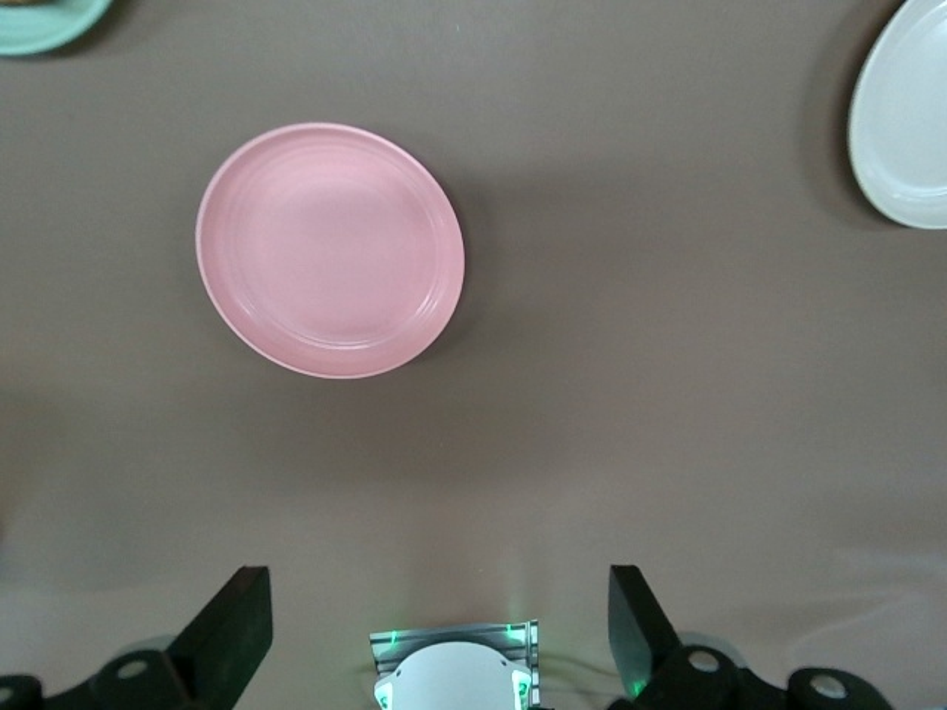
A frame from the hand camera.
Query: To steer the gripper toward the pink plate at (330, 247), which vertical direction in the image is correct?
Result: up
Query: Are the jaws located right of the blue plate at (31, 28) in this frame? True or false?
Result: true
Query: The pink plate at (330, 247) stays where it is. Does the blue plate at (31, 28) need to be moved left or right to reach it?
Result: right
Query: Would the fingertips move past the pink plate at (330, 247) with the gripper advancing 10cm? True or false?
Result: false
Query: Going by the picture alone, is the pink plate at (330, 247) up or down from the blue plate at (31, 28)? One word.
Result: down
